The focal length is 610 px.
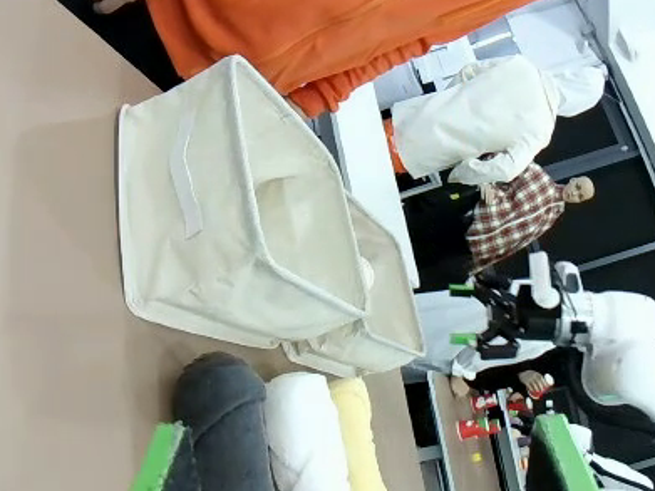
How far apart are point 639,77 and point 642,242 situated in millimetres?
1332

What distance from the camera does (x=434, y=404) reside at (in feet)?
6.670

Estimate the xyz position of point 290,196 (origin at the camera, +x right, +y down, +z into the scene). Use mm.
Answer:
(-47, -62, 771)

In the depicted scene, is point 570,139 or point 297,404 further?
point 570,139

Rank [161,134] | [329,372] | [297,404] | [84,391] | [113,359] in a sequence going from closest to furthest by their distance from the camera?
[84,391], [113,359], [161,134], [297,404], [329,372]

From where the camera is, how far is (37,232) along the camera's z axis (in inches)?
16.68

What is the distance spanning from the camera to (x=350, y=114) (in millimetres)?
1622

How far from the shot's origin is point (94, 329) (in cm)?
45.3

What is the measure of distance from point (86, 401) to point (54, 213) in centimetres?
14.9

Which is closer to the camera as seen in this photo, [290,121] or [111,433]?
[111,433]

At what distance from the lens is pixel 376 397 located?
106.4 cm

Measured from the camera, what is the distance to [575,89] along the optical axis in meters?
2.297

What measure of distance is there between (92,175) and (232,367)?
0.687 feet

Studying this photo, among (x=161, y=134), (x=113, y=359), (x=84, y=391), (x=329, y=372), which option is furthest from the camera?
(x=329, y=372)

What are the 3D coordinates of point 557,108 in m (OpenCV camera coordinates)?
(0.896, -0.546, 2.232)

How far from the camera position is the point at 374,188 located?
5.348 feet

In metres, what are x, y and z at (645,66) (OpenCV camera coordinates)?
(2.529, -1.459, 4.265)

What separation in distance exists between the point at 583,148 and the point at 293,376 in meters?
4.485

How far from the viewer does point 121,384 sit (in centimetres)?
46.1

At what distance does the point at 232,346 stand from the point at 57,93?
1.060 feet

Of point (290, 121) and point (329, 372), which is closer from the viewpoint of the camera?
point (290, 121)

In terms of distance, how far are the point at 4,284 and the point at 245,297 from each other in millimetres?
210

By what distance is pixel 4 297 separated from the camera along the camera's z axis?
14.72 inches
